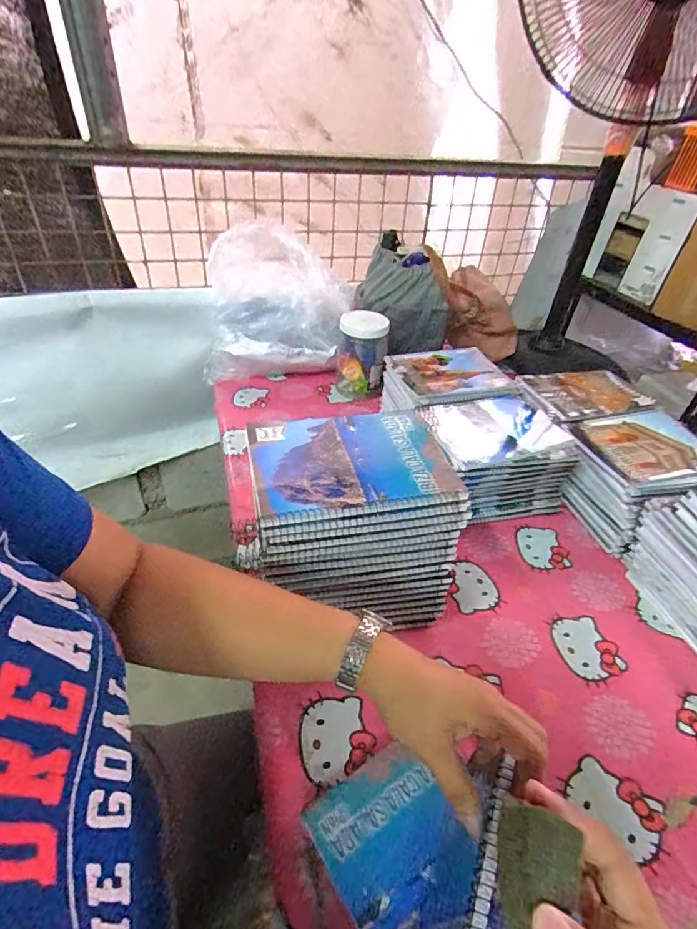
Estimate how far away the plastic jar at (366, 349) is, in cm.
95.1
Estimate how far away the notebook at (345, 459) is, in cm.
48.2
